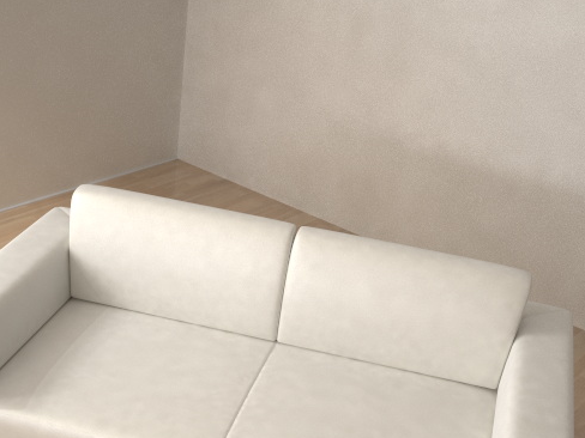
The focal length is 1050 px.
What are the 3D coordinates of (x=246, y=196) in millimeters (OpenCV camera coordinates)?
(-232, -116, 5326)

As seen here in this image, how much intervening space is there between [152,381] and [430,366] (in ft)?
2.71

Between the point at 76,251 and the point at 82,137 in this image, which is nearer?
the point at 76,251

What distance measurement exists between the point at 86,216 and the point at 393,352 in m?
1.05

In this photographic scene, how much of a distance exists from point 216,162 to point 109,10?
3.32ft

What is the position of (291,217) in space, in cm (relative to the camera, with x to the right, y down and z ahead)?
(0, -1, 515)

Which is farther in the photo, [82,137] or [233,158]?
[233,158]

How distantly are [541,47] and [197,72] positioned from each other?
197cm

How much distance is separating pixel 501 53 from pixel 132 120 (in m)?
1.99

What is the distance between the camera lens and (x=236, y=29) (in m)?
5.19

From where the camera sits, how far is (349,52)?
4.79 m

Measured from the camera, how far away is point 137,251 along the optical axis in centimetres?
333

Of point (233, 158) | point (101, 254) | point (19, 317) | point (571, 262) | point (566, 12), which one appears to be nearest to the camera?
point (19, 317)

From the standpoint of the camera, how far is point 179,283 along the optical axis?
331 centimetres

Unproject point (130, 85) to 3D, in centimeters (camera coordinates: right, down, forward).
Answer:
(-81, -67, 524)

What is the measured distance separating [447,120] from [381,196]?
540mm

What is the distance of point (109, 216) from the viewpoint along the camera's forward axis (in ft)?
11.0

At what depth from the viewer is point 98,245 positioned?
11.0 feet

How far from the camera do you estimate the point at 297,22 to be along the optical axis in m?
4.93

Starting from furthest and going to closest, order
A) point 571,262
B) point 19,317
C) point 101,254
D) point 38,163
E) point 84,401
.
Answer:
point 38,163
point 571,262
point 101,254
point 19,317
point 84,401

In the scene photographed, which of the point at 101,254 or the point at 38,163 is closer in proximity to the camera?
the point at 101,254

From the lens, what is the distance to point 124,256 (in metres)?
3.34

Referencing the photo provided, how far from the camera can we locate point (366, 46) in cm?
472
